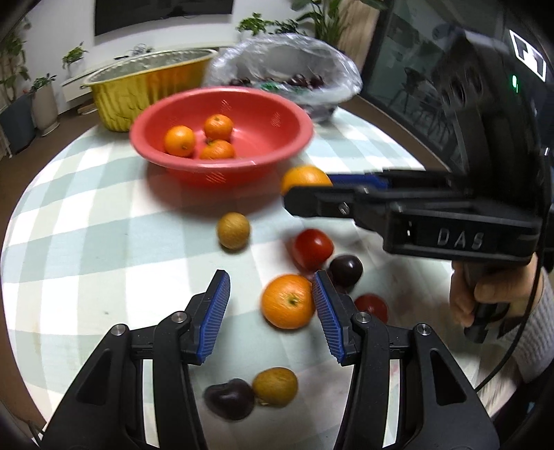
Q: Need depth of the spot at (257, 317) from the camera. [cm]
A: 14.2 centimeters
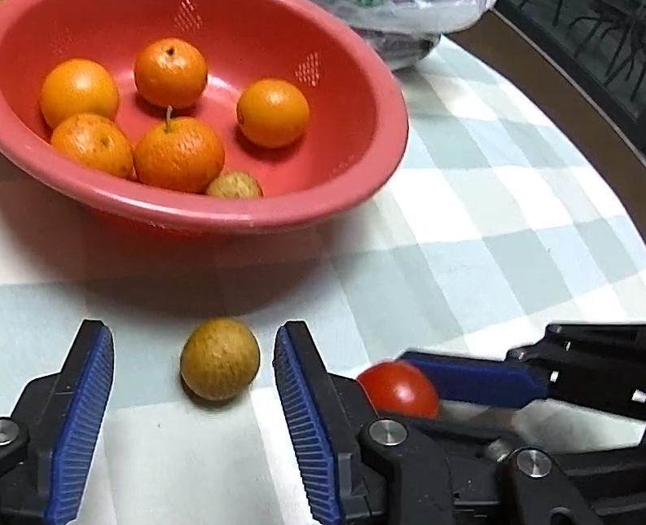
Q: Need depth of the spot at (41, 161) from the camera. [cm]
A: 13.3 centimeters
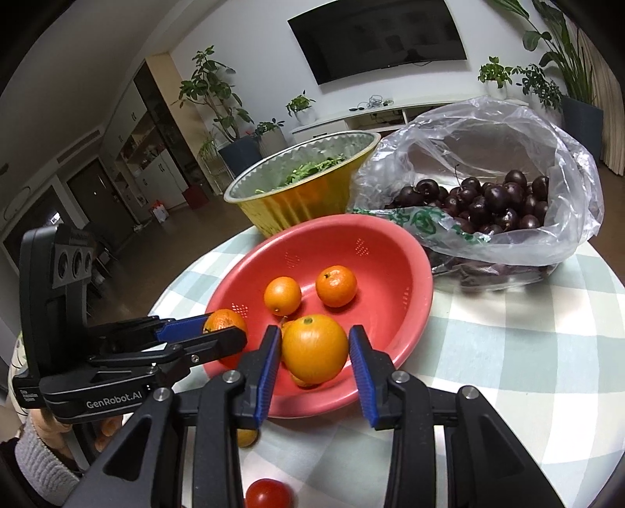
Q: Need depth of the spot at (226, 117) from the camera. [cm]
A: 198.9 centimeters
